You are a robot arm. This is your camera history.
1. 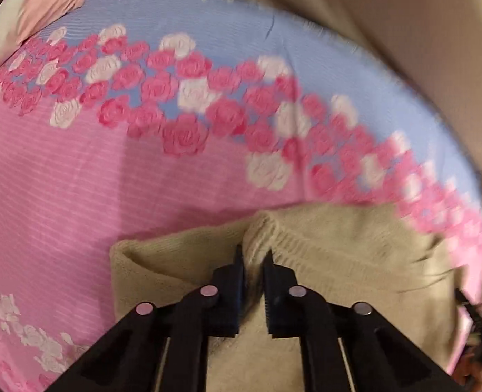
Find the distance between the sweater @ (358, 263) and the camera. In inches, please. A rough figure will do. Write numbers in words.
Seven inches.
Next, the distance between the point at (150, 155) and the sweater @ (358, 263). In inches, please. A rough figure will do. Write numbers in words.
Eight inches.
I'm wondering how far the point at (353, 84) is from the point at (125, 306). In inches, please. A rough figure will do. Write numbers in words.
Thirteen inches.
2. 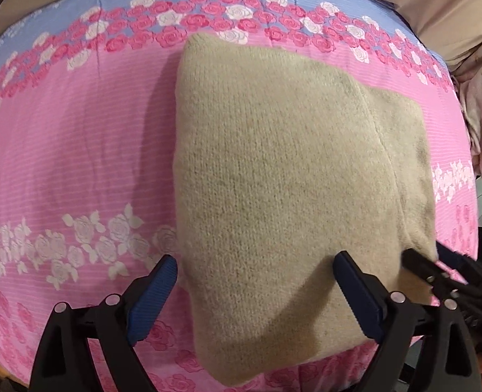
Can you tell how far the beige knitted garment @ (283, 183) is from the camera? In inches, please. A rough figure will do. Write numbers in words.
Six inches.
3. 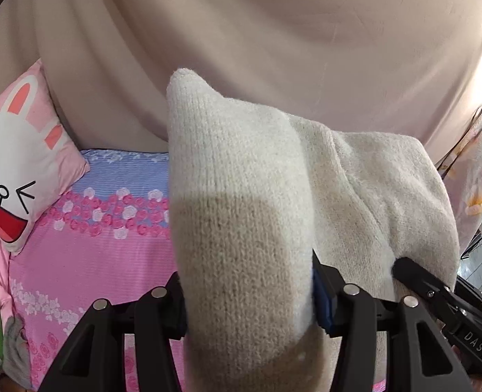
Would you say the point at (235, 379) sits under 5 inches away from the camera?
Yes.
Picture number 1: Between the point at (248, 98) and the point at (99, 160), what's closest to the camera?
The point at (99, 160).
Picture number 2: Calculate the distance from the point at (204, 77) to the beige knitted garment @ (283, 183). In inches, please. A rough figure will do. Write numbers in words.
Four inches.
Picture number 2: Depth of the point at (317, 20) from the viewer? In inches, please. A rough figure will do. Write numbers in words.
Nine inches.
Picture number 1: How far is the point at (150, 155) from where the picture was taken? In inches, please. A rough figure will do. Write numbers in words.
Six inches.
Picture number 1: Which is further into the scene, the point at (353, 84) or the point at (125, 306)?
The point at (353, 84).
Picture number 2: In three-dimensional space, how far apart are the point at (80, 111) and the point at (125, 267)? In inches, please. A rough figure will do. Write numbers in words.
Seven inches.
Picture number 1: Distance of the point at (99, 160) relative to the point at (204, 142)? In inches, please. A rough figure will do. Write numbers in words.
Four inches.
